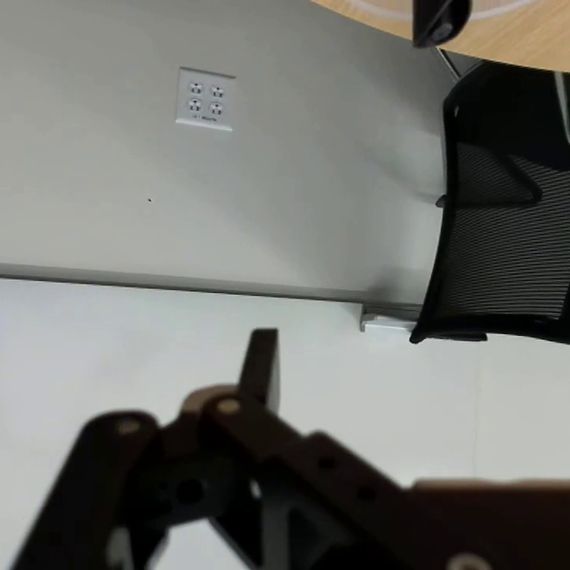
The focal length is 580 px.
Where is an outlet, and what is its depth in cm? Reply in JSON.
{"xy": [204, 88], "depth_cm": 124.2}
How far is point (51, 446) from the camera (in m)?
1.091
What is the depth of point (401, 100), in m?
1.384
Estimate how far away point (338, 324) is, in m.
1.288
